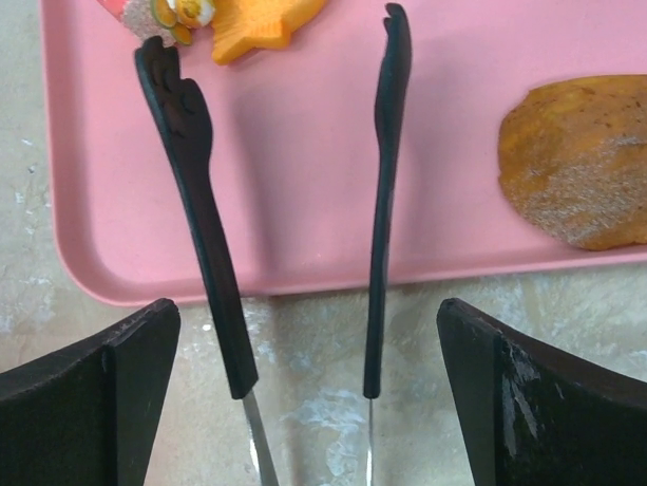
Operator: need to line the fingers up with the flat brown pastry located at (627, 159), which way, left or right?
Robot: right
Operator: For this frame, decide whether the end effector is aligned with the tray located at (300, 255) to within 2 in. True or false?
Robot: true
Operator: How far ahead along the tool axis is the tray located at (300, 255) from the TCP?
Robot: 3.7 cm
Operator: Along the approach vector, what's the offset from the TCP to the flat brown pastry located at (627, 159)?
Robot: 3.7 cm
